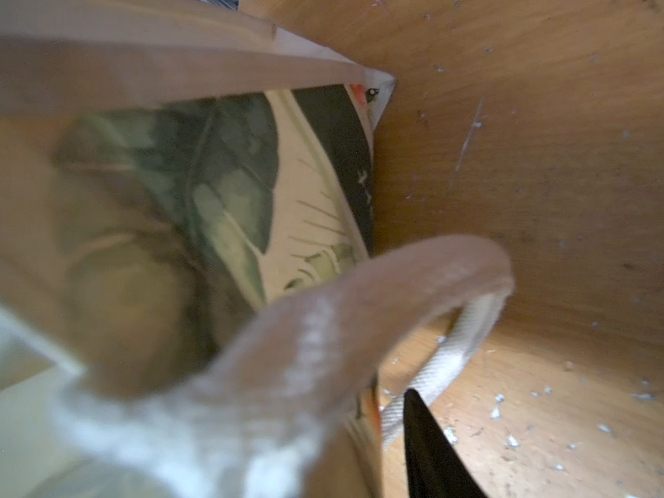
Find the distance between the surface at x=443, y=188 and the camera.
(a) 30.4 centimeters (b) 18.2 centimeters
(b) 18.2 centimeters

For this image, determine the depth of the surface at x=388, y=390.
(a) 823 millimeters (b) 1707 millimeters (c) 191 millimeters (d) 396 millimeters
(c) 191 millimeters

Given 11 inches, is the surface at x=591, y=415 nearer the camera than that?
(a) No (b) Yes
(b) Yes

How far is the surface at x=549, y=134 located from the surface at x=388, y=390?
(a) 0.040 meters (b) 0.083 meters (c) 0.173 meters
(c) 0.173 meters

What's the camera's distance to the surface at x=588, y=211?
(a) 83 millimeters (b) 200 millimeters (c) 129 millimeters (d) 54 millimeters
(c) 129 millimeters

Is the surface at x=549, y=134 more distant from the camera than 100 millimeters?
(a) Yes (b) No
(a) Yes

